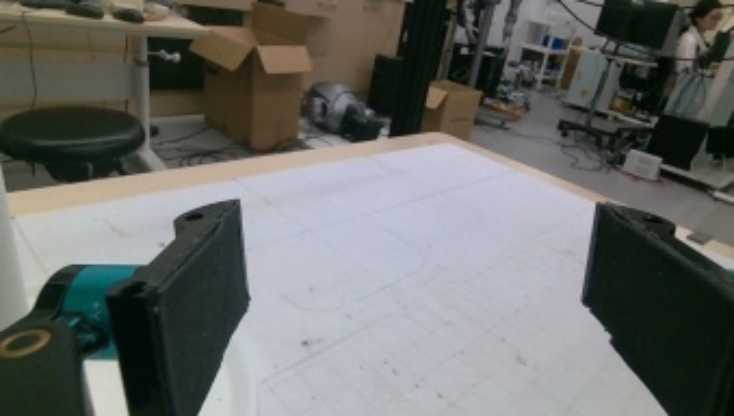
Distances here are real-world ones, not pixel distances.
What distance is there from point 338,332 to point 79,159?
3.361 ft

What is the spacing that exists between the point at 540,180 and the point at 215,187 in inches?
17.80

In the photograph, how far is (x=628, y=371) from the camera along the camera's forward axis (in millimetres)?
327

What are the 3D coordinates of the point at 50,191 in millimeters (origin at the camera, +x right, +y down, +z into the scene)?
(-287, -15, 425)

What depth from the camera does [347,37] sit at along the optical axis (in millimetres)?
3099

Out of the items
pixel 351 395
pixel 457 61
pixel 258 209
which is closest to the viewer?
pixel 351 395

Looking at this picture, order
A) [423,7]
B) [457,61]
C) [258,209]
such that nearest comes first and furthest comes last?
[258,209] < [423,7] < [457,61]

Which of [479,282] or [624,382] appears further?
[479,282]

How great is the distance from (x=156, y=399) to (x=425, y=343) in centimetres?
27.2

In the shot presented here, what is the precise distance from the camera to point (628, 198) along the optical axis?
255.7cm

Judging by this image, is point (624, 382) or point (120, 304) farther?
point (624, 382)

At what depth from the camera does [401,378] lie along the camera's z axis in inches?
11.40

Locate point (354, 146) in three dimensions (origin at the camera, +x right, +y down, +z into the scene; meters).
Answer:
(-0.019, -0.089, 0.680)

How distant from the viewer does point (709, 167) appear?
10.524ft

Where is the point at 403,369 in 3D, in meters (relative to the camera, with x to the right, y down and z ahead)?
(0.023, 0.102, 0.296)

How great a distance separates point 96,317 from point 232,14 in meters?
2.964

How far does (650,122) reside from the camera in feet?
11.218

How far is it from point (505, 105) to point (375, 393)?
3984 mm

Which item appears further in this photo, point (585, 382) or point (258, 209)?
point (258, 209)

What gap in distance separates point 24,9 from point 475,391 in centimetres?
158.0

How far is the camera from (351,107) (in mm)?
2637

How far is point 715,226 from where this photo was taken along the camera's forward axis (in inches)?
93.95

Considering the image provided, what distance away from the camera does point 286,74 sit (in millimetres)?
2285
